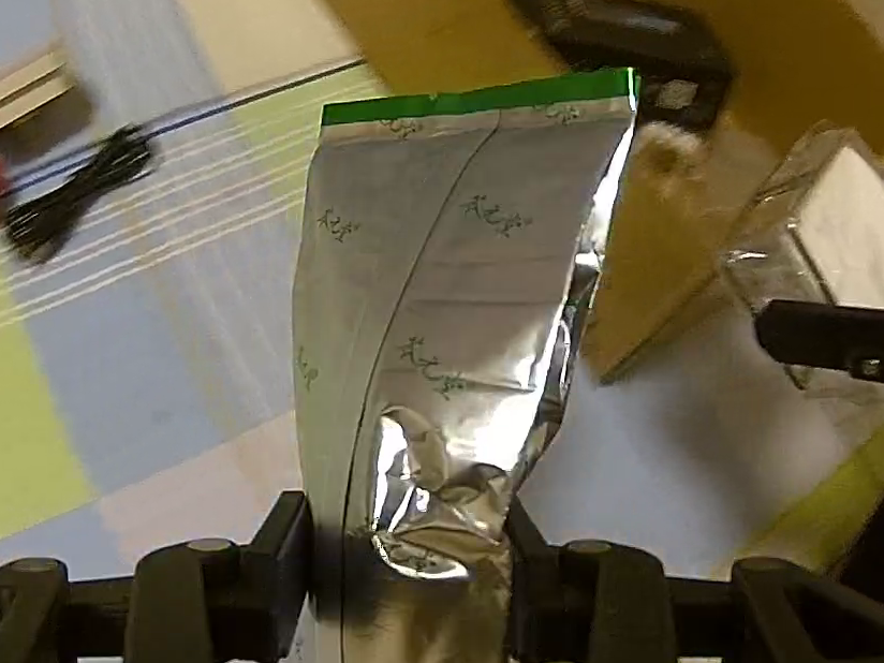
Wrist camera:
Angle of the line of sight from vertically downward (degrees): 26
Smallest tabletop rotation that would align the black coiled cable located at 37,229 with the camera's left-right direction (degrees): 53
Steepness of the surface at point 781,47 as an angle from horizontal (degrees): 89
